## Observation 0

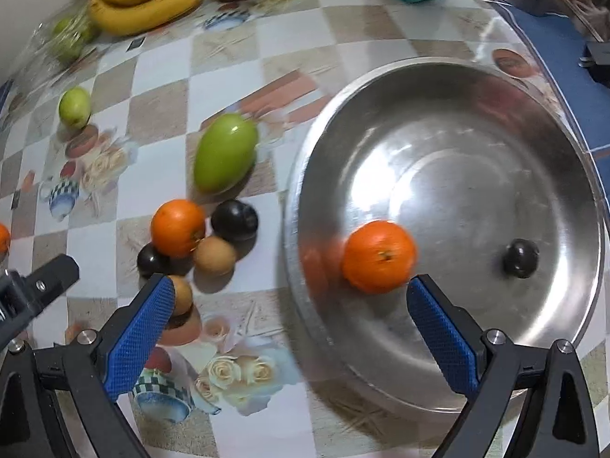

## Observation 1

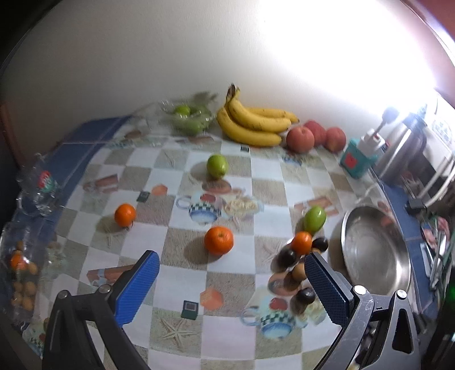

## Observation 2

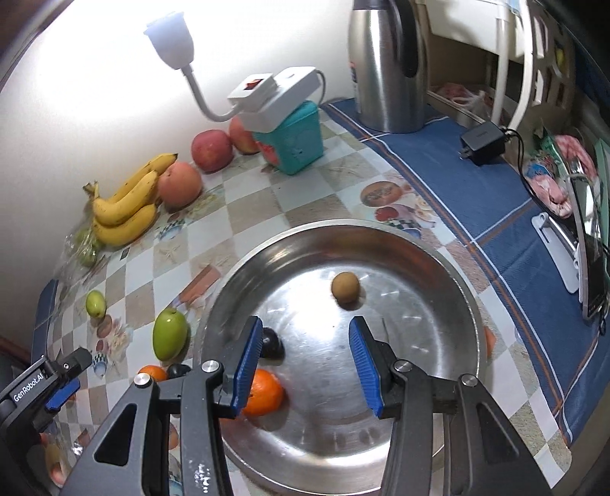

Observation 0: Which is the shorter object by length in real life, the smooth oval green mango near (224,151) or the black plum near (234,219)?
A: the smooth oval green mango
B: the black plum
B
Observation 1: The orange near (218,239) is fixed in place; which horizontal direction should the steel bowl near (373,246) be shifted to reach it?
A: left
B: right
A
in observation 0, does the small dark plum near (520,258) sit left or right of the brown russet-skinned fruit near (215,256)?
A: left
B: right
B
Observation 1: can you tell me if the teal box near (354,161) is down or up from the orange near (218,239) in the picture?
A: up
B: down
A
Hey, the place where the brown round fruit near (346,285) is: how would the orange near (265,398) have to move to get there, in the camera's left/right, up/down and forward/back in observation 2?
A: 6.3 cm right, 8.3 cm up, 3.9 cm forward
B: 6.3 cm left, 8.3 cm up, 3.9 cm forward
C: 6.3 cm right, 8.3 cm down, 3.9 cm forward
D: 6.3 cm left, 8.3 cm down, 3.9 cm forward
A
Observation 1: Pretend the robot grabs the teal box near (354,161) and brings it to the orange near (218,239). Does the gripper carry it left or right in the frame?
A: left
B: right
A
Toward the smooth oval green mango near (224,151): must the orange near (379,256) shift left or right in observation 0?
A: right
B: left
B
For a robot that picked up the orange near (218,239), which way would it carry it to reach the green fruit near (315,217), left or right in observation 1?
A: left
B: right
B
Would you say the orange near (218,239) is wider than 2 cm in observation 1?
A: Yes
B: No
A
